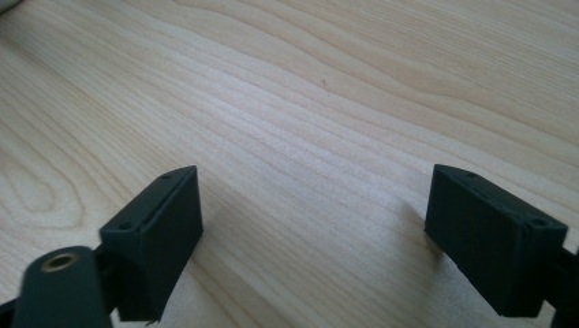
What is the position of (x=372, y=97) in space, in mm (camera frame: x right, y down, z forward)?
(36, -29, 130)

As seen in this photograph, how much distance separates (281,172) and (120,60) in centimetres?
9.7

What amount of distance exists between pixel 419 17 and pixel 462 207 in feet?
0.404

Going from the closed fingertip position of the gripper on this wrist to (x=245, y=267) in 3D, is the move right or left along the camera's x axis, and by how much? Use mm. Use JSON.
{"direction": "left", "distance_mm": 23}

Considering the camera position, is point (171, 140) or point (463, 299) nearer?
point (463, 299)

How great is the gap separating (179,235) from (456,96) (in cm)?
12.6

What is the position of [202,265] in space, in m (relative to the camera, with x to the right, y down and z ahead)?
(-0.028, 0.033, 0.097)

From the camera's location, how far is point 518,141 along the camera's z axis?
120mm

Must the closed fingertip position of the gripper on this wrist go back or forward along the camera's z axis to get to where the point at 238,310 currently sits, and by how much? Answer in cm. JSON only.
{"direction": "back", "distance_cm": 2.2}

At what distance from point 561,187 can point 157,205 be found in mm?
138

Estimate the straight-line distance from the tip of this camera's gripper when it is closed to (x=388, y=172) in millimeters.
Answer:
29

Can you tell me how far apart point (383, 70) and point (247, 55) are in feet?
0.210

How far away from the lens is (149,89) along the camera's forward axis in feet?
0.431

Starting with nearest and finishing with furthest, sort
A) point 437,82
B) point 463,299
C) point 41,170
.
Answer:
1. point 463,299
2. point 41,170
3. point 437,82

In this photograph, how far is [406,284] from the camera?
0.094m

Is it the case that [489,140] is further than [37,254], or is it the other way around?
[489,140]

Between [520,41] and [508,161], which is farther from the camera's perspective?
[520,41]

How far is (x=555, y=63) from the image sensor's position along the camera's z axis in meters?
0.139

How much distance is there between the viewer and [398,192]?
109 millimetres

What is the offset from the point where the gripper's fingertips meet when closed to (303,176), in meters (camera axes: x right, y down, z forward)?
(-0.003, -0.002, -0.001)

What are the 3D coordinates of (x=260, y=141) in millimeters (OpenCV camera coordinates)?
(-12, -9, 119)

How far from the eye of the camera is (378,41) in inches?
5.76

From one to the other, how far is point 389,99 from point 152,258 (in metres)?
0.110

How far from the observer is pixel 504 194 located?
6.9cm

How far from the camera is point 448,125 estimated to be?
0.123m

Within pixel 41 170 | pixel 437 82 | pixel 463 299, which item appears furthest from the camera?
pixel 437 82

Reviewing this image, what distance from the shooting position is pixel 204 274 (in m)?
0.095
